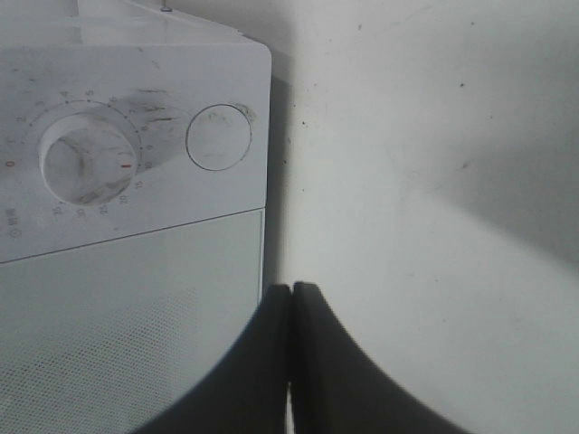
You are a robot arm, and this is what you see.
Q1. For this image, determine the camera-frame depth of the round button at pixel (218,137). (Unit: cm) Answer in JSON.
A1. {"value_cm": 23.3}

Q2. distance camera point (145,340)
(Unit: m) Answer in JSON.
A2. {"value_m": 0.264}

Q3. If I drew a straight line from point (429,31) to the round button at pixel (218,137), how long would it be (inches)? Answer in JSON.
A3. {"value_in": 4.5}

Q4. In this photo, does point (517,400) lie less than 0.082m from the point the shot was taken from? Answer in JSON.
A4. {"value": false}

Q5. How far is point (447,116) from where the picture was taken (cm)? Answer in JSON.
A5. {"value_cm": 16.3}

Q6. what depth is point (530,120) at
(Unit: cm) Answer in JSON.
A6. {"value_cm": 13.7}

